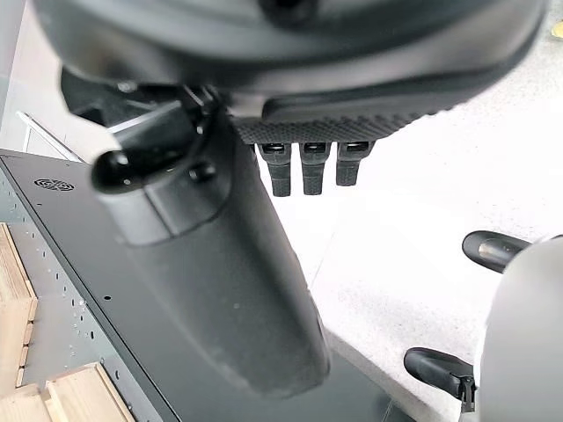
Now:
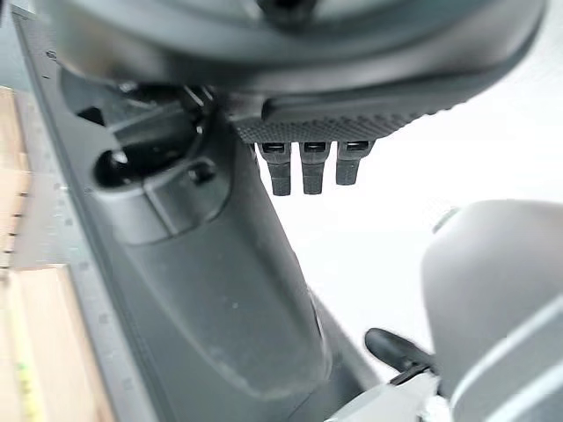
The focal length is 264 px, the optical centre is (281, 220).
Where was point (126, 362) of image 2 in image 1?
out of view
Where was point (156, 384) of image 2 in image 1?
out of view
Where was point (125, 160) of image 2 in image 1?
on the gripper
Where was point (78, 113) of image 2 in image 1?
on the gripper
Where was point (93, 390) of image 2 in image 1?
out of view
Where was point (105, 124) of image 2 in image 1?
on the gripper
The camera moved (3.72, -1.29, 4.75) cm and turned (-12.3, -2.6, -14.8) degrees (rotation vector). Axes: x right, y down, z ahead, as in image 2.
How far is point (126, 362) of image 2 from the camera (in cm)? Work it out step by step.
In image 1: out of view, so can't triangulate
Estimated depth: about 33.9 cm
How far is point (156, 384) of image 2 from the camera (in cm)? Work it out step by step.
In image 1: out of view, so can't triangulate
Estimated depth: about 32.7 cm
